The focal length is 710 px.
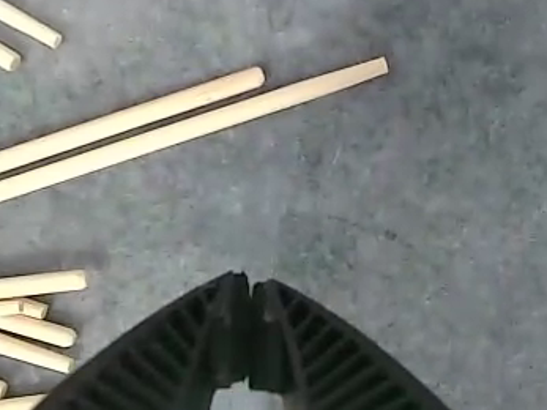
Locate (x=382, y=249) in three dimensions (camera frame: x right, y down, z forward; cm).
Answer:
(3.1, 1.3, 20.2)

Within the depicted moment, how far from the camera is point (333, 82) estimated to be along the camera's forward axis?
0.646 ft

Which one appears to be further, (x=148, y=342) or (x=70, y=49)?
(x=70, y=49)

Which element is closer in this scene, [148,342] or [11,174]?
[148,342]

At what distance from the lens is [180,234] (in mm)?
207

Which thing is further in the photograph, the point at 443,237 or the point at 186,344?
the point at 443,237

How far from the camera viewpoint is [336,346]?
11.1 centimetres

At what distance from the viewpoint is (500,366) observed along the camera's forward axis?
0.202 m

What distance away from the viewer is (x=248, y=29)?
201 mm

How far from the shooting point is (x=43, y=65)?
0.207 m

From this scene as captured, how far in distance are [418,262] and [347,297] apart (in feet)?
0.074

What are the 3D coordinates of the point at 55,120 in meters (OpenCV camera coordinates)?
(-0.063, -0.024, 0.208)

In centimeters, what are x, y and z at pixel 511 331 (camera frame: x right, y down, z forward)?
(6.8, 3.6, 20.1)

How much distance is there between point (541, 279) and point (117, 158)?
12.5 cm

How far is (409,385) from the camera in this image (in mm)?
100

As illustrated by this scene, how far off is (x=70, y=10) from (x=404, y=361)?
0.456 ft

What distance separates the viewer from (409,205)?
0.659 ft

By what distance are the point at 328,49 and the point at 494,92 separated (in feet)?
0.158

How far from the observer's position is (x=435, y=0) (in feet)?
0.642

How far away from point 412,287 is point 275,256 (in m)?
0.040
